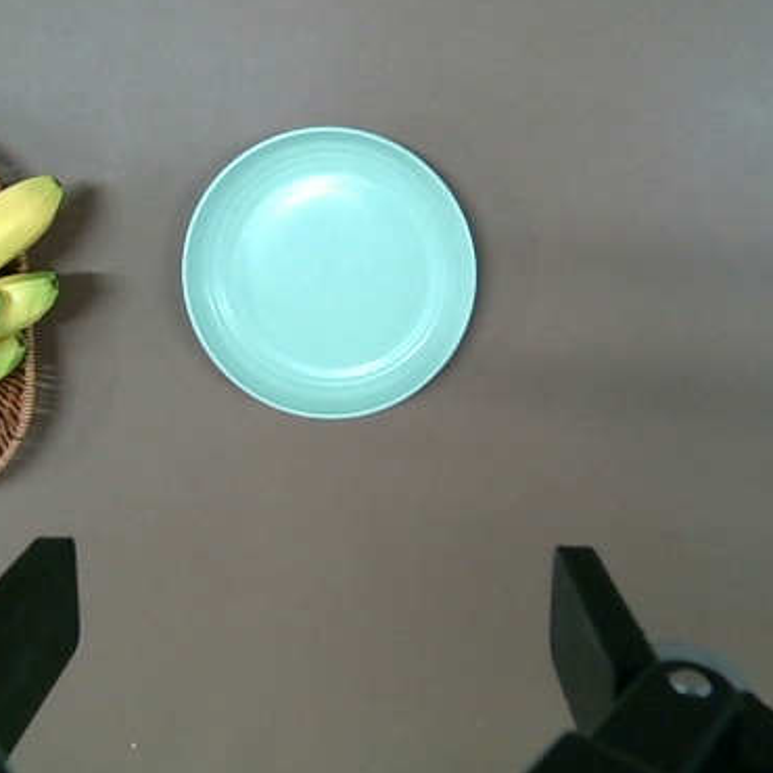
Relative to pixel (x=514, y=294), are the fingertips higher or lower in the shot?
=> Lower
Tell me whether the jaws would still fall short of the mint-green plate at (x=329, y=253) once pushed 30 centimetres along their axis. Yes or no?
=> Yes
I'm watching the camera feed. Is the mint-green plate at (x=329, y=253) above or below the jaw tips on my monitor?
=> Above
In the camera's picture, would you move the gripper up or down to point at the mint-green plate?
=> up
